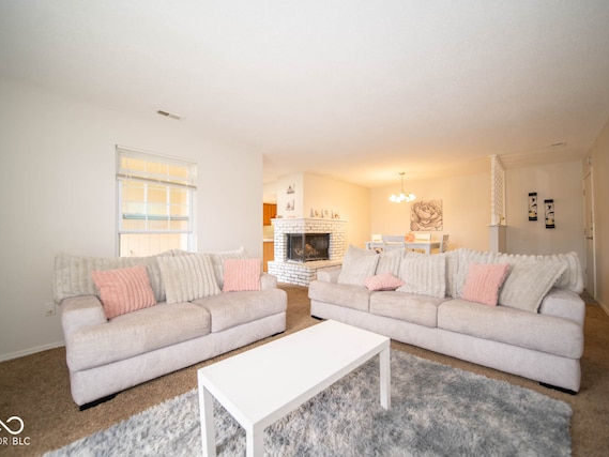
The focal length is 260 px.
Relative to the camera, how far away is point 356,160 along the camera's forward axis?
16.7 feet

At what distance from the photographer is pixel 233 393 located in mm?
1158

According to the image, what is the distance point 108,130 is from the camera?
9.82 feet

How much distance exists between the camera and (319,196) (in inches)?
249

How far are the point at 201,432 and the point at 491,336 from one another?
2.04 m

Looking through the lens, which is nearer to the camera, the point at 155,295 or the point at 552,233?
the point at 155,295

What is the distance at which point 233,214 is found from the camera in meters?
4.11

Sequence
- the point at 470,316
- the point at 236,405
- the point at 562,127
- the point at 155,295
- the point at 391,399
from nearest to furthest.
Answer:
the point at 236,405
the point at 391,399
the point at 470,316
the point at 155,295
the point at 562,127

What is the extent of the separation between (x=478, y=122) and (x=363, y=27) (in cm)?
234

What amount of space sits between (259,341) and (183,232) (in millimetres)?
1925

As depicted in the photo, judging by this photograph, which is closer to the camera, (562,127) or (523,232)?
(562,127)

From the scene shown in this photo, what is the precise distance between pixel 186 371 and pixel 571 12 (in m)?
3.63

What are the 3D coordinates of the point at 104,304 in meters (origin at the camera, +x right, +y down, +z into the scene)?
(-1.56, 0.59, 2.08)

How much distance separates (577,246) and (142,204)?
24.7 ft

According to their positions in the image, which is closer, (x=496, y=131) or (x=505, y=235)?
(x=496, y=131)

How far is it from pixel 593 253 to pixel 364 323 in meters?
4.33

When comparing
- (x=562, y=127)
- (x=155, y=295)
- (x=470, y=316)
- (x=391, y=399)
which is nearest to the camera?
(x=391, y=399)

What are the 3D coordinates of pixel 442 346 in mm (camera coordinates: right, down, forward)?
(1172, 996, 2232)

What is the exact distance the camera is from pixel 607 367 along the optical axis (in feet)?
6.75

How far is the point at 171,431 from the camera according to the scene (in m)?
1.43

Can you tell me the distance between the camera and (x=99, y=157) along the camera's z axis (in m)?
2.92

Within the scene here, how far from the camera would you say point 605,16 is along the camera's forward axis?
1.70 meters

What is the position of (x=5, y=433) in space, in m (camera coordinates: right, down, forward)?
(-1.64, 1.13, 1.47)
